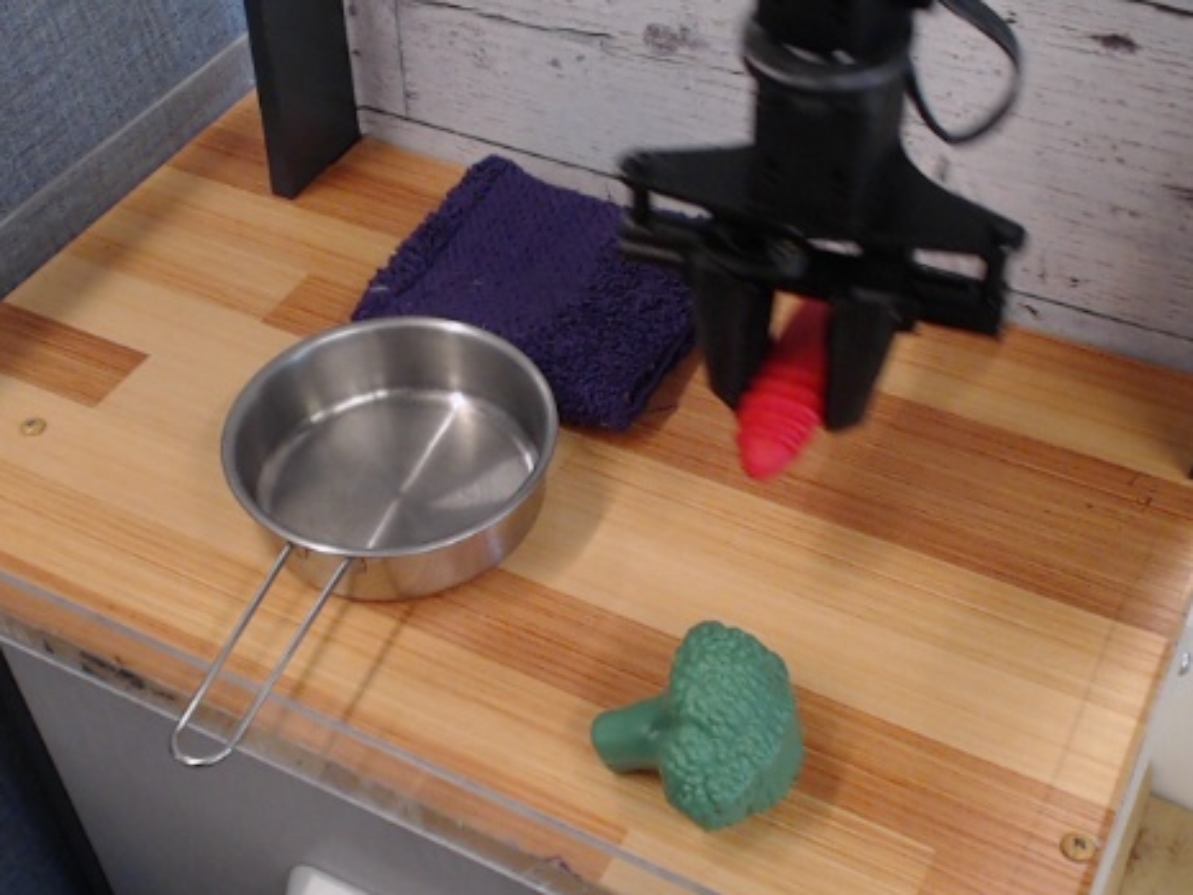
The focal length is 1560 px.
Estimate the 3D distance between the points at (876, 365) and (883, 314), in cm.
1.7
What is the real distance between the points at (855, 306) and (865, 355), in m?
0.015
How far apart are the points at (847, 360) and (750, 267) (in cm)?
3.5
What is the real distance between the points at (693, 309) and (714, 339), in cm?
1.1
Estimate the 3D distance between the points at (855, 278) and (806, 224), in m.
0.023
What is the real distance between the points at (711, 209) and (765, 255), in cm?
1.9
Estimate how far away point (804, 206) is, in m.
0.377
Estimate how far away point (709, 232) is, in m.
0.401
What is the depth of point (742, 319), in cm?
40.9
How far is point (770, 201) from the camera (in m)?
0.380
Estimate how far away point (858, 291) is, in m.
0.389
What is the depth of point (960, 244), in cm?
37.2
